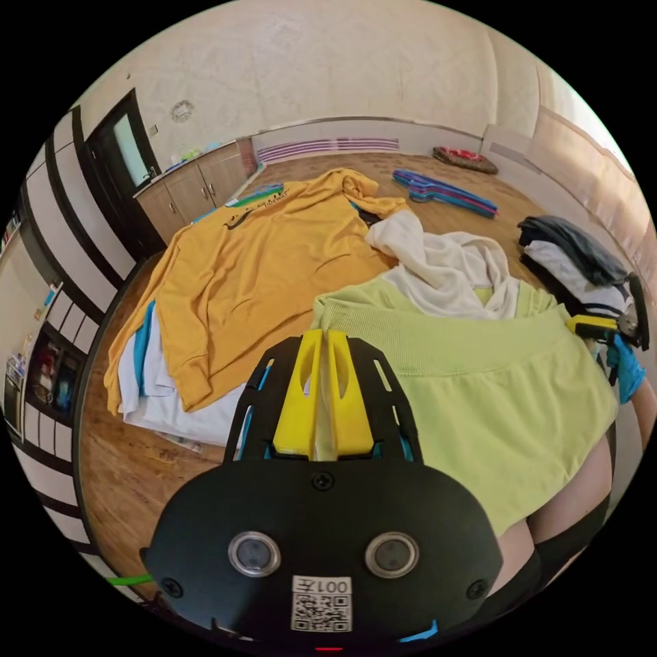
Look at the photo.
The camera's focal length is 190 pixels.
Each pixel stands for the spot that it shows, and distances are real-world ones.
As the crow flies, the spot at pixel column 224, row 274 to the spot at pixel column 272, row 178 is 122.9 centimetres.
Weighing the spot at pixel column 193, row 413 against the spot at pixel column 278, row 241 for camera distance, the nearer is the spot at pixel column 193, row 413.
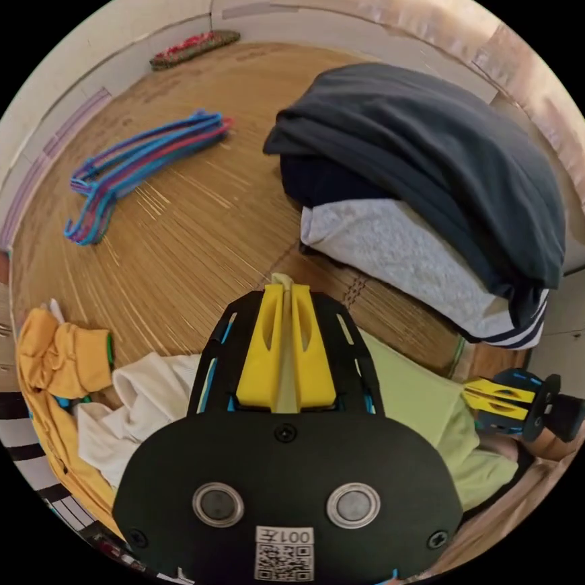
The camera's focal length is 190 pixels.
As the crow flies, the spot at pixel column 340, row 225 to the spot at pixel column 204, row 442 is 19.9 centimetres.
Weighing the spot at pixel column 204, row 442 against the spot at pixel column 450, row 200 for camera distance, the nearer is the spot at pixel column 204, row 442.
